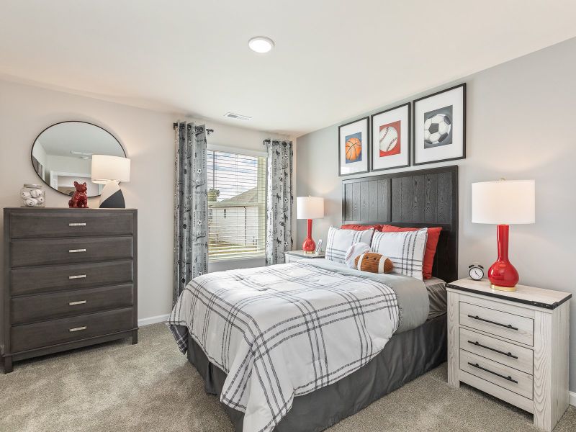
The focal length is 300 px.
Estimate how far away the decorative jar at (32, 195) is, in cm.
270.3
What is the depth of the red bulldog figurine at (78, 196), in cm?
289.6
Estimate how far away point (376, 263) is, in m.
2.635
